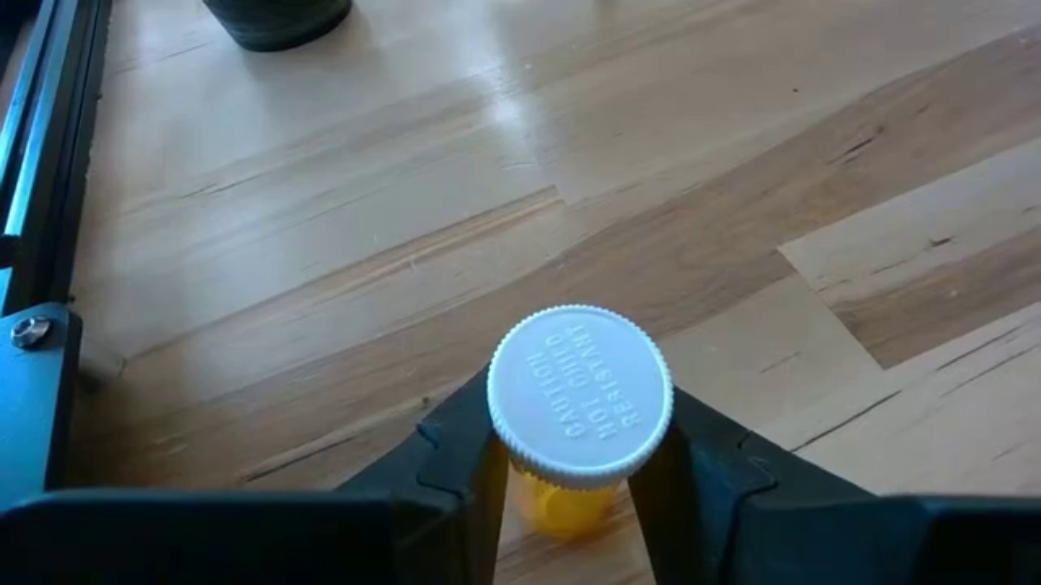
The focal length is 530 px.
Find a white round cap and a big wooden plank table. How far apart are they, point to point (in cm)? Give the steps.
White round cap: pixel (579, 400), depth ≈ 7.7 cm
Big wooden plank table: pixel (488, 195), depth ≈ 20.8 cm
Difference across the image ≈ 5.9 cm
Depth difference = 20.8 − 7.7 = 13.1 cm
Distance = √(difference across the image² + depth difference²) = √(5.9² + 13.1²) = 14.4 cm
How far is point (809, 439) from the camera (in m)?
0.140
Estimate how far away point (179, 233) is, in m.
0.226
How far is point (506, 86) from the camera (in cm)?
24.3
